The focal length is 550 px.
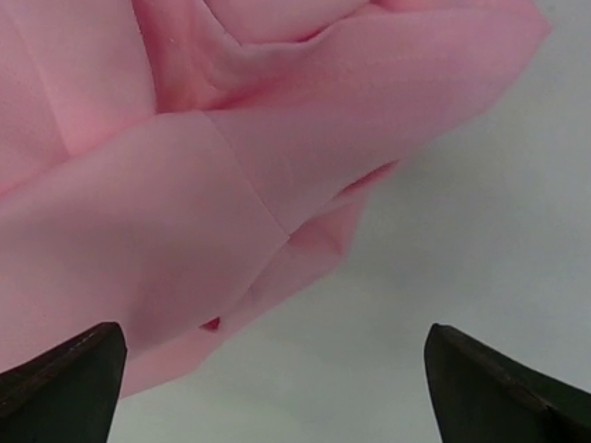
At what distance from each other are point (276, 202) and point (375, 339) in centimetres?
11.0

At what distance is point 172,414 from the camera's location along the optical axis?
23.9 cm

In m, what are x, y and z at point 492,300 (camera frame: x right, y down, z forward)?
(0.086, 0.034, 0.240)

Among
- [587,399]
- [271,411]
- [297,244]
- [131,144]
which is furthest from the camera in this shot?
[271,411]

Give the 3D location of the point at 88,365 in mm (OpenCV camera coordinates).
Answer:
(-46, 32, 118)

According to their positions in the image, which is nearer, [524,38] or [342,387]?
[524,38]

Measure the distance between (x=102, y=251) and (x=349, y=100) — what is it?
0.264ft

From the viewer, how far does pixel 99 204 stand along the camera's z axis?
14.5cm

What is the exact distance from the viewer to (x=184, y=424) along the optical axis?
9.55 inches

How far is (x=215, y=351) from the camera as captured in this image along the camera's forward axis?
23.0 cm

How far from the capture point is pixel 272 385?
241mm

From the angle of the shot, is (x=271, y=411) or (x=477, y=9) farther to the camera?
(x=271, y=411)

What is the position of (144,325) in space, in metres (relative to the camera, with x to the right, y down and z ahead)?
(-0.046, 0.031, 0.162)

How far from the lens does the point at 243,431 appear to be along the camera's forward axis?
0.249 meters

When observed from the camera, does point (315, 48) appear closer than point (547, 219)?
Yes

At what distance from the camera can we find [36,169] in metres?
0.149

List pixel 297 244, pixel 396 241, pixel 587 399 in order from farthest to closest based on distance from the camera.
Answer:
pixel 396 241
pixel 297 244
pixel 587 399

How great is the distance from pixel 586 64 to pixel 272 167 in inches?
5.21

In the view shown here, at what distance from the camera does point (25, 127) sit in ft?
0.487

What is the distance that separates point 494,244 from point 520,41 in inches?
3.70

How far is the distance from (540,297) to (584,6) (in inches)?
4.61

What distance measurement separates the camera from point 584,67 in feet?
0.681

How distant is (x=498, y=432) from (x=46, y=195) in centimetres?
12.0
